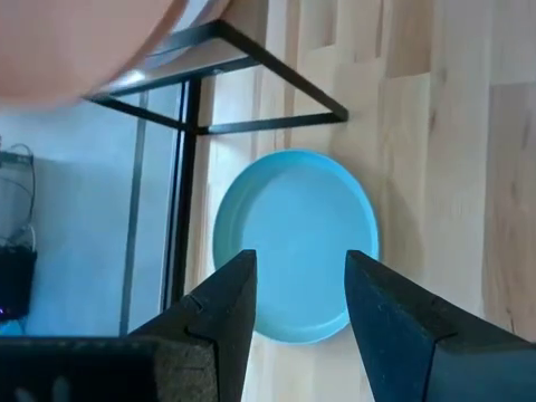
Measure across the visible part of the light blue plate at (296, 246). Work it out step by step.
Physical span ≈ 18.7 cm
Opposite edges: (254, 331), (330, 159)
Span in pixels = sqrt((330 - 254)^2 + (331 - 159)^2) = 188 px
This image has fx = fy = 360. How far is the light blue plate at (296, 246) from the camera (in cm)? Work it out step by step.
Depth = focal length * physical span / span in pixels = 360 * 18.7 / 188 = 35.8 cm
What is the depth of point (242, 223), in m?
0.401
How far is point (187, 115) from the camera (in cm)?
44.9
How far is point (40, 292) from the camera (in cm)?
243.0
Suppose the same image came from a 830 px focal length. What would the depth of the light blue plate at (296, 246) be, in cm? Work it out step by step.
Depth = focal length * physical span / span in pixels = 830 * 18.7 / 188 = 82.6 cm
